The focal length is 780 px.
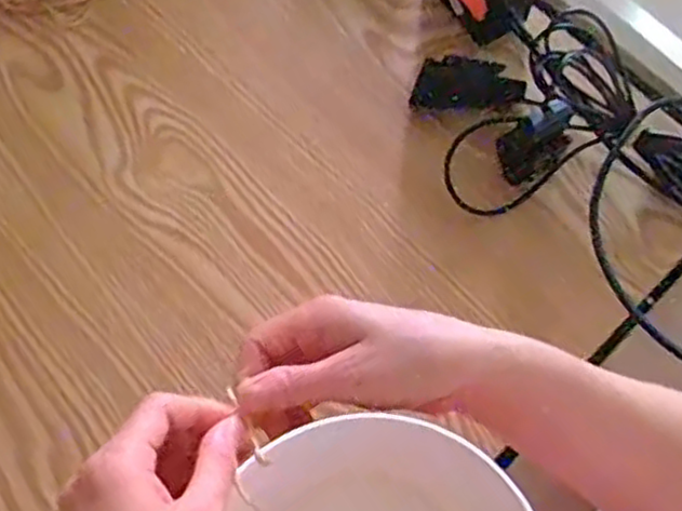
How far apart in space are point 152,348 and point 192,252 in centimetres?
6.9

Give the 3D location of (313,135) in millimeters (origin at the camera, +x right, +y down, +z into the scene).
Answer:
(-19, -87, 566)

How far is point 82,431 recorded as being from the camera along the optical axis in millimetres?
495

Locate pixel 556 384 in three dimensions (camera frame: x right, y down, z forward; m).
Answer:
(0.109, 0.064, 0.393)

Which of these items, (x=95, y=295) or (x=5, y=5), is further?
(x=5, y=5)

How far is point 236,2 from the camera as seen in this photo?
2.001 ft

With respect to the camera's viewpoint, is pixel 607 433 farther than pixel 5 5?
No

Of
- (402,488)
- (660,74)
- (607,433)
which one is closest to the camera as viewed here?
(607,433)

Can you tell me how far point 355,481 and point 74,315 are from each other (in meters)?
0.208

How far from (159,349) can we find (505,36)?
1.060 feet

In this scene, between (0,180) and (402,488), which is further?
(0,180)

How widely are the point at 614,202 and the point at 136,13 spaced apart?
384 millimetres

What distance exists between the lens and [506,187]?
541mm

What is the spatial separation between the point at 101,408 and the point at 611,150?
37.9 centimetres

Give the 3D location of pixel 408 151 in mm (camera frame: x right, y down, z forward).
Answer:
(49, -75, 557)

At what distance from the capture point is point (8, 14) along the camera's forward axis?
0.591m

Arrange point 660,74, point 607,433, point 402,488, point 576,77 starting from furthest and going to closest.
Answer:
point 660,74, point 576,77, point 402,488, point 607,433

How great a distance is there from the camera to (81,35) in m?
0.591

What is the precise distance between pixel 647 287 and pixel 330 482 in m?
0.252

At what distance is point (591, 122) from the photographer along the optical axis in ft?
1.766

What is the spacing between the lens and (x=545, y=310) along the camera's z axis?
52.1cm

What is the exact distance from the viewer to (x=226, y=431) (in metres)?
0.363

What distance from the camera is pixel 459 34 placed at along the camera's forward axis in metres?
0.577
